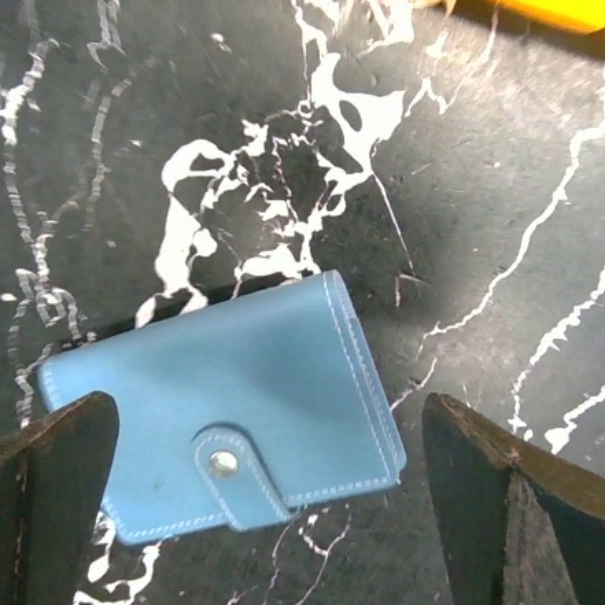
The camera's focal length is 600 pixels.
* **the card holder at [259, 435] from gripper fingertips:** 1.8 inches
